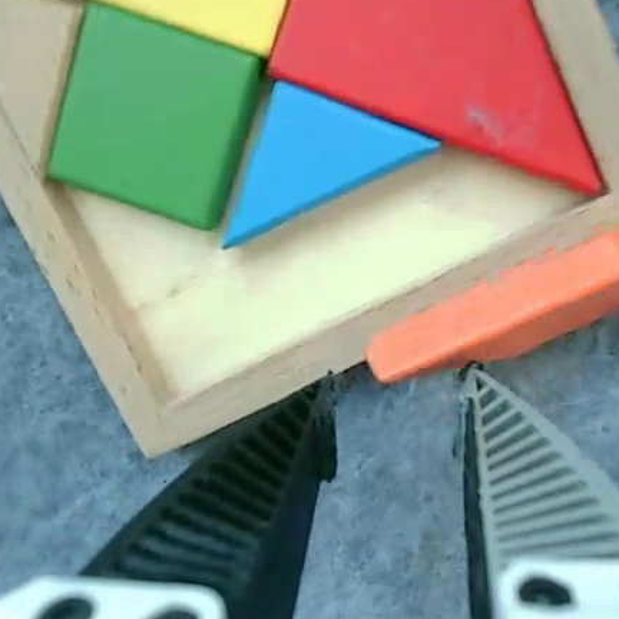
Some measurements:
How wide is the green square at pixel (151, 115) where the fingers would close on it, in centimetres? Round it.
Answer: 4 cm.
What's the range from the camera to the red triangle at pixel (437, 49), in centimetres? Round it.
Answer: 12 cm.
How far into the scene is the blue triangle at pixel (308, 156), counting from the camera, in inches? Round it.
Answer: 5 in.
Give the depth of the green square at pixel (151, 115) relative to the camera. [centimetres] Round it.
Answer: 13 cm.
